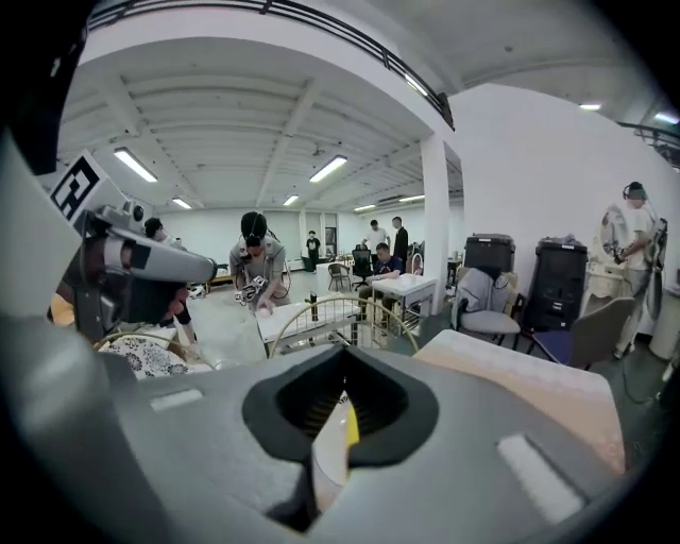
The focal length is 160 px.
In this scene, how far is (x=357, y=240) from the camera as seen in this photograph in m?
5.560

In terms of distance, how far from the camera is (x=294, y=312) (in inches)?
43.78

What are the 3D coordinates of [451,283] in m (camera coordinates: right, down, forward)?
(2.181, 0.337, 2.933)

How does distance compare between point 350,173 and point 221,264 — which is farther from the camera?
point 221,264

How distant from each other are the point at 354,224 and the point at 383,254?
3537mm

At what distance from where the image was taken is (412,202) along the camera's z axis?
186.93 inches

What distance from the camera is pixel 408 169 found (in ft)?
10.382

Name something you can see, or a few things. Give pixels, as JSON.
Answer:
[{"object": "plate", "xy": [325, 456]}, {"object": "corn cob", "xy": [350, 425]}]

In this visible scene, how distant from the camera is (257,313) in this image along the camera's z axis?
1.069 m

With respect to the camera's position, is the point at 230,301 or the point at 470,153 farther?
the point at 230,301

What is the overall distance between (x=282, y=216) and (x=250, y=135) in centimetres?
372.8

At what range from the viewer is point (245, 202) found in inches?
182.39

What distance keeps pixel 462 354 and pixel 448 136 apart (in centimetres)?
280.6

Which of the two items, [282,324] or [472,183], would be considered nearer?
[282,324]

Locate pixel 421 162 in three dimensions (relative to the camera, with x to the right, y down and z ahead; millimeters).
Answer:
(1570, -2158, 2767)

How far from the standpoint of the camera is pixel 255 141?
185.1 cm

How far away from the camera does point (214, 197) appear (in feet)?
11.901

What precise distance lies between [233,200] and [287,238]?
221.8 cm
